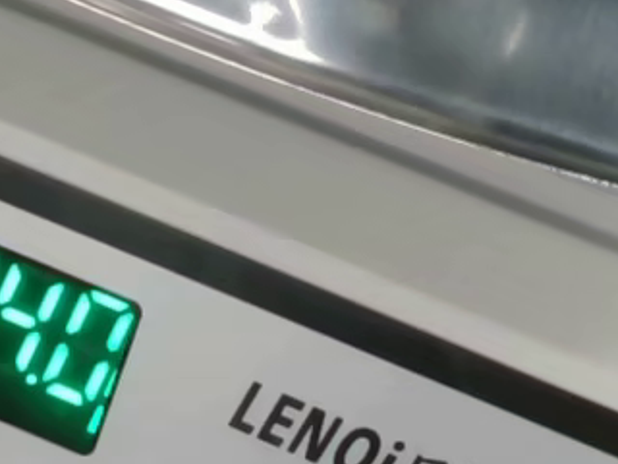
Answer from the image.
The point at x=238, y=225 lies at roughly 17.5 cm from the camera.
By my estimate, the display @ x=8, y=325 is 18.3 cm from the camera.
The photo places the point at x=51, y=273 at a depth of 18.1 cm.
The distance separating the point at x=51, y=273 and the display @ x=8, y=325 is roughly 1.1 cm.
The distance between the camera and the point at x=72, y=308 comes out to 18.0 cm.
